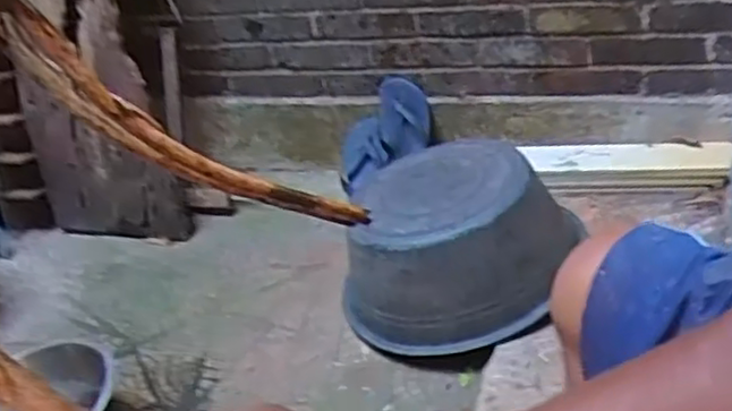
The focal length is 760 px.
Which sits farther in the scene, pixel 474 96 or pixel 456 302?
pixel 474 96

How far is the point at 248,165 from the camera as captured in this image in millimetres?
1841

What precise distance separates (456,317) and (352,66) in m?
0.661

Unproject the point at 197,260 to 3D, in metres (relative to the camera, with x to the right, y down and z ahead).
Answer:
(-0.338, 0.115, 1.590)

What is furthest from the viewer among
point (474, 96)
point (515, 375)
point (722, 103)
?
point (474, 96)

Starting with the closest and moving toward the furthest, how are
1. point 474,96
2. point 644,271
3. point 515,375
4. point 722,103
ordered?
point 644,271 → point 515,375 → point 722,103 → point 474,96

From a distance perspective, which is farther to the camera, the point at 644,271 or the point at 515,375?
the point at 515,375

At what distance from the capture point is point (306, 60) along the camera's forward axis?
1.642 m

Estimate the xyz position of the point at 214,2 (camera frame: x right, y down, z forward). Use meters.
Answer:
(-0.313, -0.425, 1.672)

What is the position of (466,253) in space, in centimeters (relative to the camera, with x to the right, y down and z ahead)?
(15.7, 7.5, 117.4)

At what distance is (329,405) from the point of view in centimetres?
121.1

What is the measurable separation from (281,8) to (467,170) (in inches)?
23.72

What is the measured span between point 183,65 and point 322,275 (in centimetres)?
61.5

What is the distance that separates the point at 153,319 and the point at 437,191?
2.033 feet

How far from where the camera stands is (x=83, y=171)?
5.458 ft

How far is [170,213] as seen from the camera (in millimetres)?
1600

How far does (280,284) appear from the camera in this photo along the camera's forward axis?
1.503m

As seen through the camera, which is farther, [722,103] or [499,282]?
[722,103]

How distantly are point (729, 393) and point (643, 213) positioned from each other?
1180 millimetres

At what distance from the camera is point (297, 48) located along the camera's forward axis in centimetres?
164.5

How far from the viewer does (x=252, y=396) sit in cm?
125.1

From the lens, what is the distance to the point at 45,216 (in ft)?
5.681

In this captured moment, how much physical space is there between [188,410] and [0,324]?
472 mm
